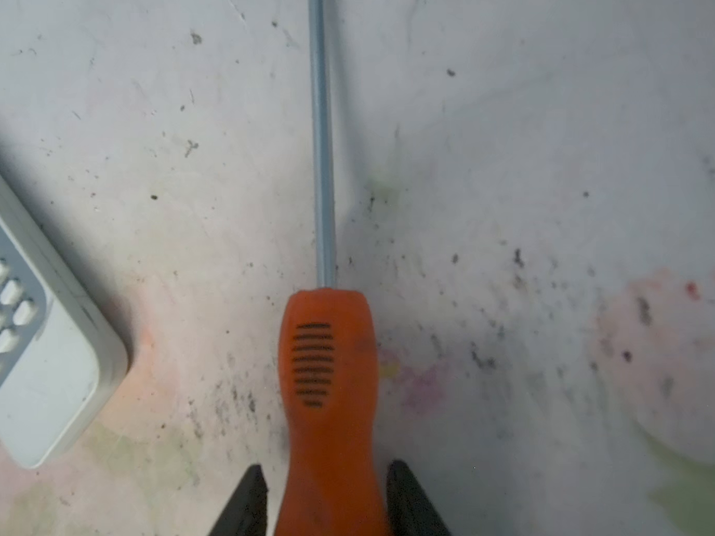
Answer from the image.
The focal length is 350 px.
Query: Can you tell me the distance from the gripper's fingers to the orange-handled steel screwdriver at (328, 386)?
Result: Approx. 32 mm.
